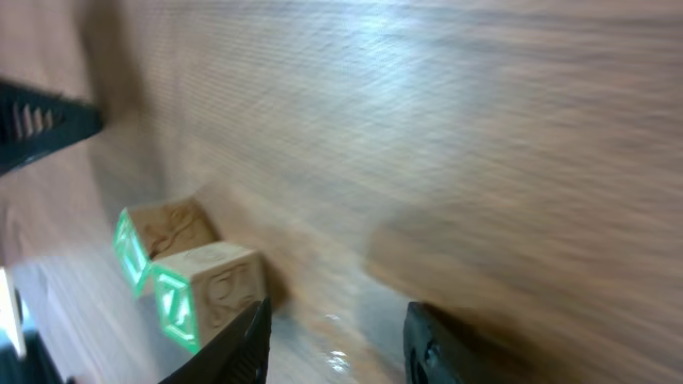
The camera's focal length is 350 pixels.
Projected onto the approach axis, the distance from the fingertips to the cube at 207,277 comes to 2.2 cm.
